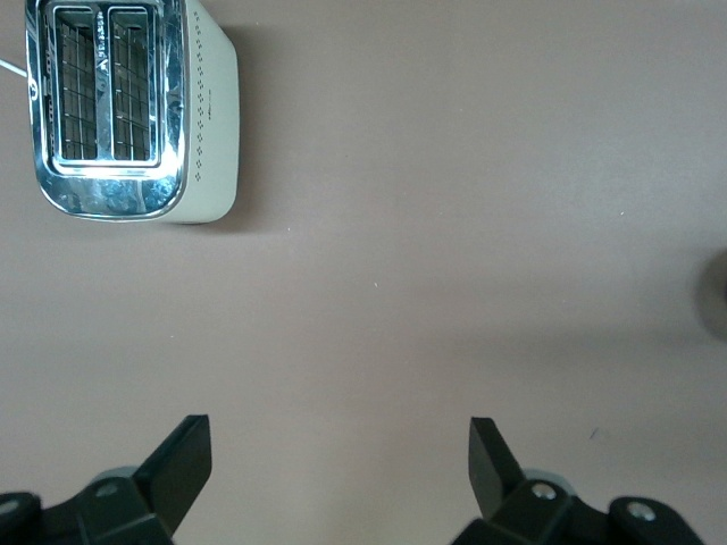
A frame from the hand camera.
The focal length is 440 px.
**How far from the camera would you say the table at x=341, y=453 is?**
62.9 centimeters

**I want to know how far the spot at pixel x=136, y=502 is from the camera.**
10.7 centimeters

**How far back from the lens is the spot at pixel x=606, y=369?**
60.6 centimeters

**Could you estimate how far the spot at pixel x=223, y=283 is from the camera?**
61.0 centimeters

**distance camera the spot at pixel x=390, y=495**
63.3 centimeters

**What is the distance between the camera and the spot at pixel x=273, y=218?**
59.9 centimeters

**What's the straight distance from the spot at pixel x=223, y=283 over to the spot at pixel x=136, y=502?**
52.5 centimeters

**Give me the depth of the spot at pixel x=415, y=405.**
61.9 centimeters

